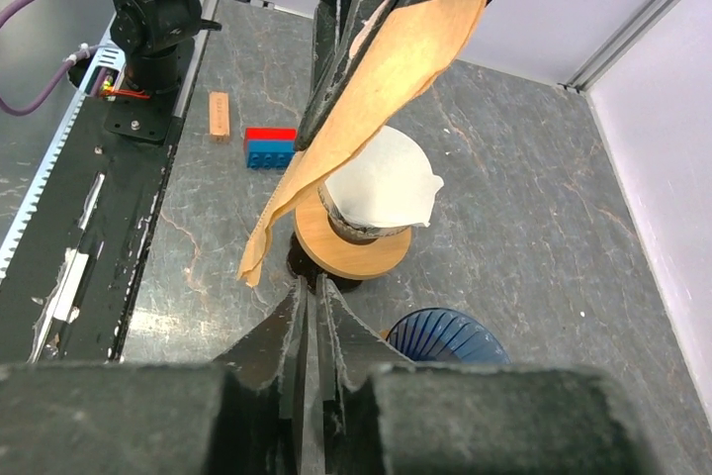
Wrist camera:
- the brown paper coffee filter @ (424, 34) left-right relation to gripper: right
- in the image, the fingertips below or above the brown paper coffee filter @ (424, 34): below
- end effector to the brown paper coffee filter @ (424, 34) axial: 4.1 cm
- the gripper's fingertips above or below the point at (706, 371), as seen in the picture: above
